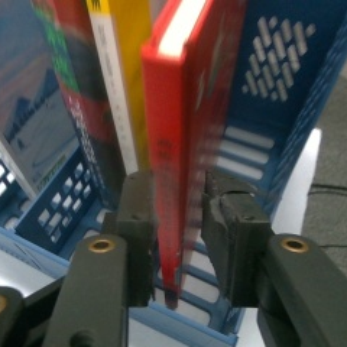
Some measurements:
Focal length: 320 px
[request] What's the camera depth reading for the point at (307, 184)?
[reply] About 35.4 cm.
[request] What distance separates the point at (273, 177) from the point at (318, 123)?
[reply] About 108.5 cm.
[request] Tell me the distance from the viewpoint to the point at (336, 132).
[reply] About 127.8 cm.
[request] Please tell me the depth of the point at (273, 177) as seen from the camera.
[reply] About 34.8 cm.
